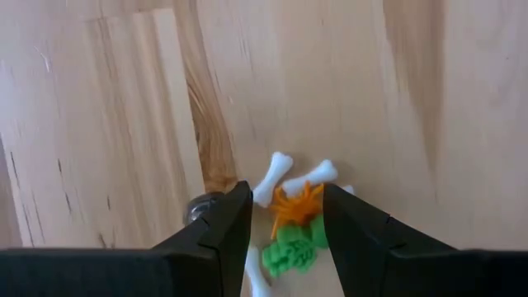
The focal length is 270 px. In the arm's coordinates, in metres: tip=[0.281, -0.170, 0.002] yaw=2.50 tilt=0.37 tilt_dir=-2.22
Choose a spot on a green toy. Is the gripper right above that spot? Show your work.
Green toy: at (290, 252)
Where the gripper would land: (288, 193)
Gap right in the picture: about 0.000 m
Gap up in the picture: about -0.025 m
Picture right, in the arm's axes = (cos(yaw), sin(yaw)) = (cos(2.50), sin(2.50)) = (-0.801, 0.598)
Picture up, in the arm's axes = (-sin(yaw), cos(yaw)) = (-0.598, -0.801)
Move = gap right * picture right + gap up * picture up = 0.000 * (-0.801, 0.598) + (-0.025) * (-0.598, -0.801) = (0.015, 0.020) m
New position = tip + move = (0.281, -0.170) + (0.015, 0.020) = (0.296, -0.150) m
Length of the move = sqrt(0.015^2 + 0.020^2) = 0.025 m
Lined up (within 0.02 m)? 0.025 >= 0.02, so no
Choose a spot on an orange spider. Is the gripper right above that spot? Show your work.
Orange spider: at (295, 209)
Where the gripper would land: (288, 193)
Gap right in the picture: about 0.003 m
Gap up in the picture: about -0.007 m
Picture right, in the arm's axes = (cos(yaw), sin(yaw)) = (cos(2.50), sin(2.50)) = (-0.801, 0.598)
Picture up, in the arm's axes = (-sin(yaw), cos(yaw)) = (-0.598, -0.801)
Move = gap right * picture right + gap up * picture up = 0.003 * (-0.801, 0.598) + (-0.007) * (-0.598, -0.801) = (0.002, 0.007) m
New position = tip + move = (0.281, -0.170) + (0.002, 0.007) = (0.283, -0.163) m
Length of the move = sqrt(0.002^2 + 0.007^2) = 0.007 m
Lined up (within 0.02 m)? 0.007 < 0.02, so yes
